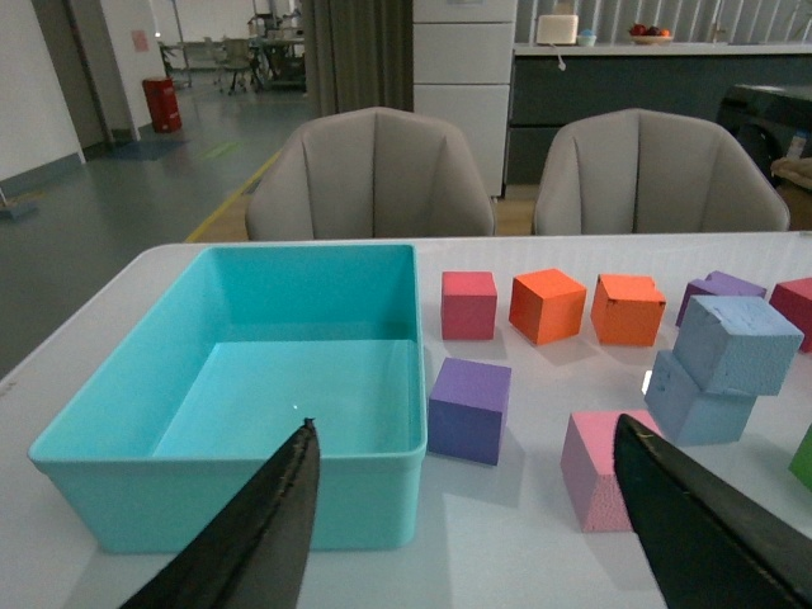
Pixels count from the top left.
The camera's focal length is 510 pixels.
Where does the blue block at (737, 345) sit, left or right, with respect to the gripper? Return JSON. -> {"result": "right"}
Along the gripper's pointing direction, how far is the fingertip plane from the blue block at (737, 345)? Report lengths in mm. Return JSON. -> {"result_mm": 234}
